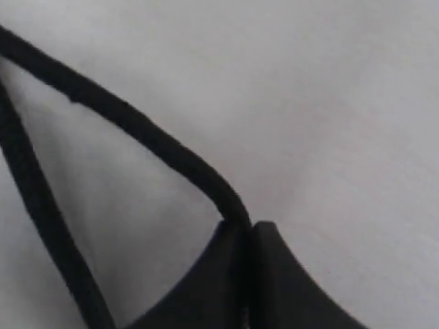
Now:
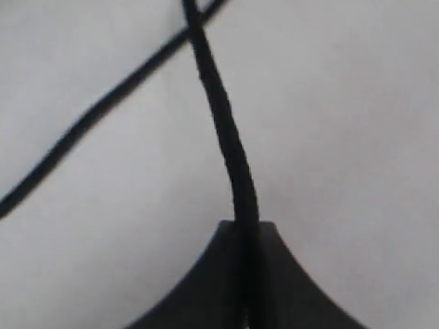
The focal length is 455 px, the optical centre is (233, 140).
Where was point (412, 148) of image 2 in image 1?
[207, 64]
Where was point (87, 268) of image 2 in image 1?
out of view
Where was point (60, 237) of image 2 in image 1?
out of view
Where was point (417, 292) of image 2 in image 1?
hidden
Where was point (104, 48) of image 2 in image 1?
out of view
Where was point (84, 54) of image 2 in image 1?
out of view
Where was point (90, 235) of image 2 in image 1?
out of view
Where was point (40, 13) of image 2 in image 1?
out of view
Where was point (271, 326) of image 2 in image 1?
on the gripper
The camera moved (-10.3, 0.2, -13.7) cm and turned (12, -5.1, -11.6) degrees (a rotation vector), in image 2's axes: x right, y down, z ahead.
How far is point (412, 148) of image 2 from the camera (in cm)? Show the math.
In image 1: (207, 64)
Lens distortion: small
Corrected for the turn = (207, 64) rotated by (-12, 5.1, 11.6) degrees = (254, 160)
Shift in x = 254 − 412 = -158 px
Pixels from centre = 254 − 233 = 21 px
Depth = (focal length × move right − pixels from centre × move ahead) / shift = (455 × (-10.3) − 21 × (-13.7)) / (-158) = (-4686.5 − (-287.7)) / (-158) = -4398.8 / (-158) = 27.8 cm
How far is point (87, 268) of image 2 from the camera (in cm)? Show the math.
In image 1: out of view, so can't triangulate
Depth ≈ 22.7 cm
